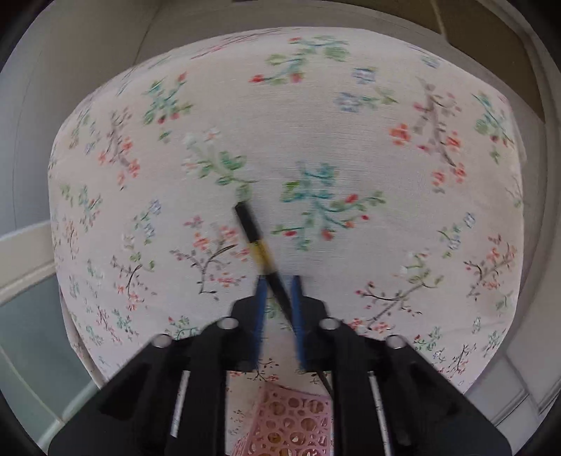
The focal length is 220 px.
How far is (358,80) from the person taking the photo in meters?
0.082

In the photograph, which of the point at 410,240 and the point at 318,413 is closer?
the point at 410,240

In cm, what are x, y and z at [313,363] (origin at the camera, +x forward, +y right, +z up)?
(6.7, 1.2, -4.9)

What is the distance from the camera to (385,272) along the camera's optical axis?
0.386 ft

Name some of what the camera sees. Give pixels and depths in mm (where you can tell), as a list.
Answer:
- yellow band (257, 242)
- floral tablecloth (350, 140): 94 mm
- pink perforated holder (290, 420)

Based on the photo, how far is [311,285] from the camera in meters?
0.125

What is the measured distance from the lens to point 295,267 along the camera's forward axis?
0.122 m

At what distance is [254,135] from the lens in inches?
3.92

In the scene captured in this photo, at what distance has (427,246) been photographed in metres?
0.109

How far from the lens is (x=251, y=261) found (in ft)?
0.409

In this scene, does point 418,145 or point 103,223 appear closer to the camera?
point 418,145

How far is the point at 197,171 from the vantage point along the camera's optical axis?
0.111 metres

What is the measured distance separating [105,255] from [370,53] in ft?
0.806

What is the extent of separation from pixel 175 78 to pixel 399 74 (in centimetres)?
12.4

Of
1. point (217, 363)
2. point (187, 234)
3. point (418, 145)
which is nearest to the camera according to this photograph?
point (217, 363)

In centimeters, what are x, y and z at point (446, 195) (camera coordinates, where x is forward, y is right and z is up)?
(9.6, 9.6, 2.0)

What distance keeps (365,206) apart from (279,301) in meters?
0.075

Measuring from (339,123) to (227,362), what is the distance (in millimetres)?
112
